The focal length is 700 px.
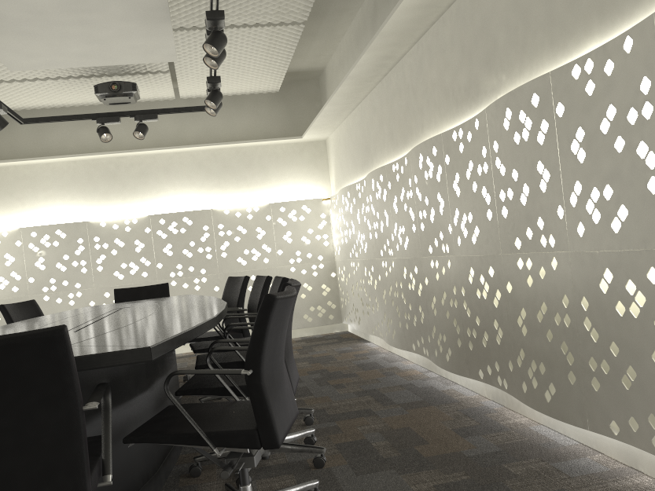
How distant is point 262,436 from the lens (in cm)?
199

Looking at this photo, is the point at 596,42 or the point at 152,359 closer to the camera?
the point at 152,359

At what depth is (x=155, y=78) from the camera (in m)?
6.02

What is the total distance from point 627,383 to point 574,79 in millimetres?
1049

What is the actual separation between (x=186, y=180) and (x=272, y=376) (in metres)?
5.28

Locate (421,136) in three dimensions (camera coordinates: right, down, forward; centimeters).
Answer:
(57, -66, 422)

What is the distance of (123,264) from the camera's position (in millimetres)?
6977

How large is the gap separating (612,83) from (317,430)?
6.78 feet

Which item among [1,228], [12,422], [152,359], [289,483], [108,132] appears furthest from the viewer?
[1,228]

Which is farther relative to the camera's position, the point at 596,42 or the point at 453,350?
the point at 453,350

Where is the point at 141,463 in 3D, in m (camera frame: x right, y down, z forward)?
(-0.68, 0.80, 2.56)

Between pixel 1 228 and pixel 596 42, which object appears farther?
pixel 1 228

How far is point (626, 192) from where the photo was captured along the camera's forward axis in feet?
6.89

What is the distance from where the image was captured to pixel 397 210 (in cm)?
467

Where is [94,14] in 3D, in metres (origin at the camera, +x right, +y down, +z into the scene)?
(-1.15, -1.14, 3.50)

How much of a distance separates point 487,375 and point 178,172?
4.52 metres

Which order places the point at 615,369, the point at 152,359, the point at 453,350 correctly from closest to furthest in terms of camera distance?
the point at 152,359 → the point at 615,369 → the point at 453,350

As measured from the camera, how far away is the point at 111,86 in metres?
5.55

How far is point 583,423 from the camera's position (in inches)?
98.7

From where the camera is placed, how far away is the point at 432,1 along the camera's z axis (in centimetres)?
344

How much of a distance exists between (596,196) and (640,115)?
1.46 ft

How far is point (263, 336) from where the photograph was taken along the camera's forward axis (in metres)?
1.99

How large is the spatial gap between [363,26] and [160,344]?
3.92 meters
